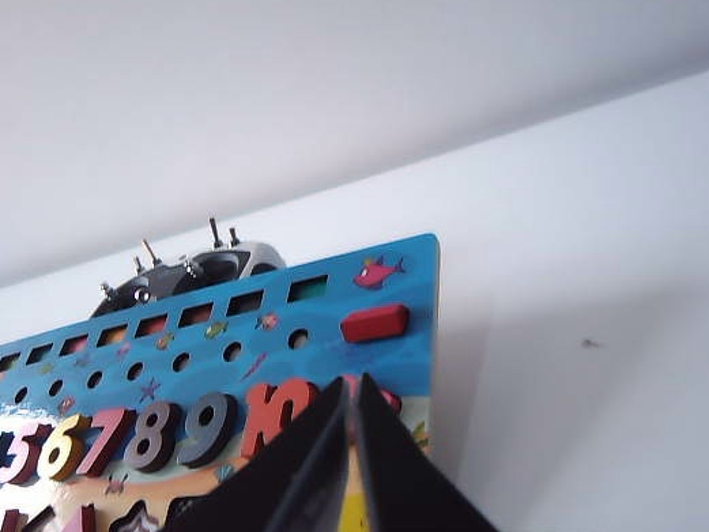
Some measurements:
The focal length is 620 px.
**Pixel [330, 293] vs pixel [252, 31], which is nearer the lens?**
Of pixel [330, 293] and pixel [252, 31], the one in front from the camera's view is pixel [330, 293].

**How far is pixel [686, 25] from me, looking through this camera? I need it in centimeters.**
Seen from the camera, pixel [686, 25] lies at a depth of 50.6 centimetres.

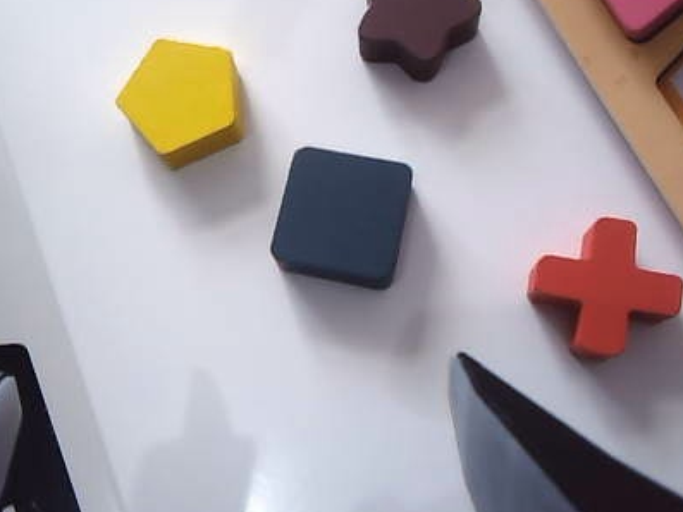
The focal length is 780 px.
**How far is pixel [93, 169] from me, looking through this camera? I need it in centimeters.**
Seen from the camera, pixel [93, 169] lies at a depth of 23.0 centimetres.

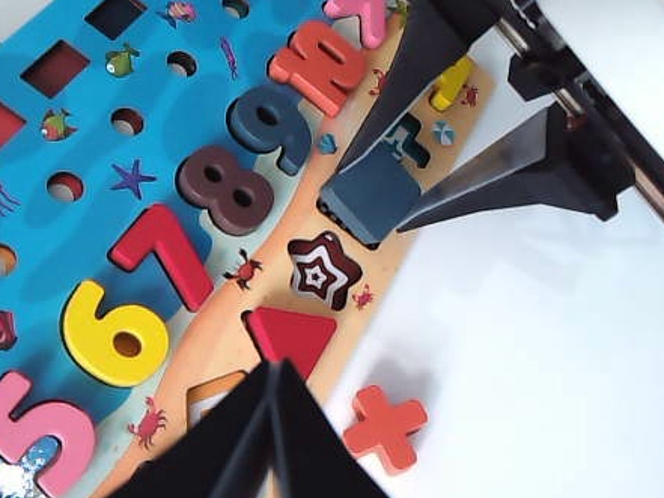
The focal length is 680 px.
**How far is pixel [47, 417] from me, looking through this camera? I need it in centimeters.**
Seen from the camera, pixel [47, 417] lies at a depth of 23.4 centimetres.

